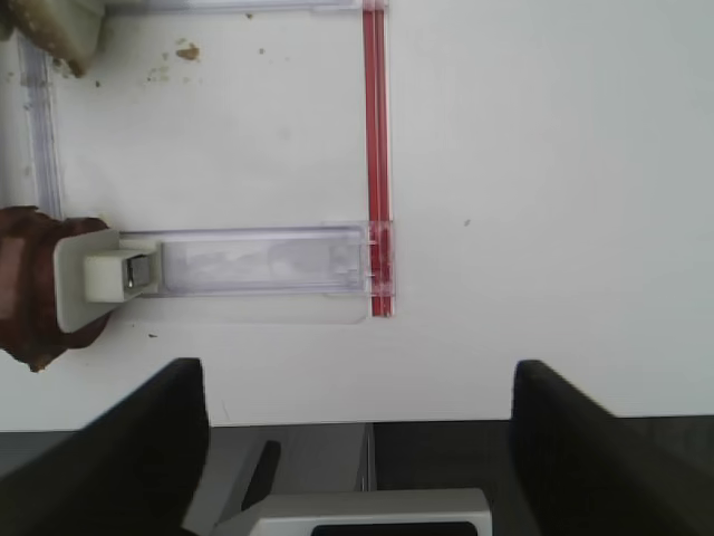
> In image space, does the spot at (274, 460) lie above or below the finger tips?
Below
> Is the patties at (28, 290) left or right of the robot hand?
Left
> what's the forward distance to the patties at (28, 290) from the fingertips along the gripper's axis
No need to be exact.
99 millimetres
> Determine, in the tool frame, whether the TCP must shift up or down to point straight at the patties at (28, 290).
Down
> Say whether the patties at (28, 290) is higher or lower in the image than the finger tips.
Higher
